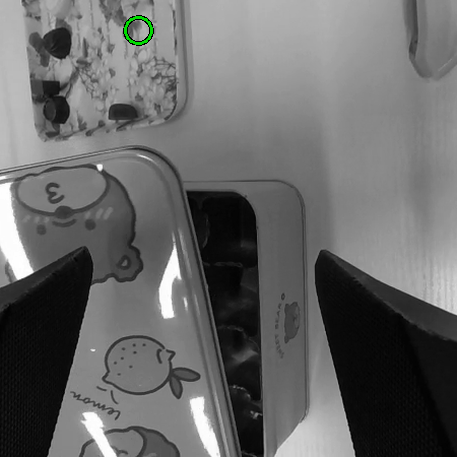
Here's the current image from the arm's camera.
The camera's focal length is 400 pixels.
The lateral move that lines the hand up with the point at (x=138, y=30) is 5.8 cm left.
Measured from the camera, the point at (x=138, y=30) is 32.9 cm away.
